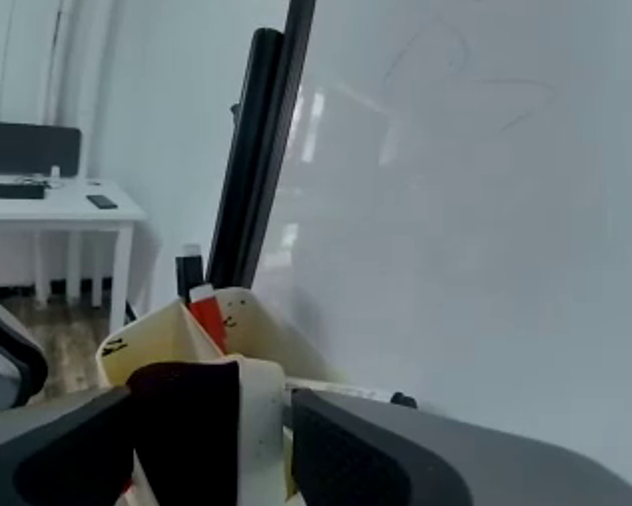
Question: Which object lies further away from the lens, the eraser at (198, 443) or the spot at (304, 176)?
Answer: spot at (304, 176)

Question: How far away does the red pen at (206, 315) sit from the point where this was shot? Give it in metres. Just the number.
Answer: 0.153

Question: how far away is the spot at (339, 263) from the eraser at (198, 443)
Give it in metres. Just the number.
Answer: 0.101

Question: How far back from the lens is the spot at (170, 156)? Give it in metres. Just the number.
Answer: 0.982

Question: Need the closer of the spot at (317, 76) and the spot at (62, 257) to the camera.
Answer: spot at (317, 76)

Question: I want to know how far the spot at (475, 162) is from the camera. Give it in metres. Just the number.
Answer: 0.111

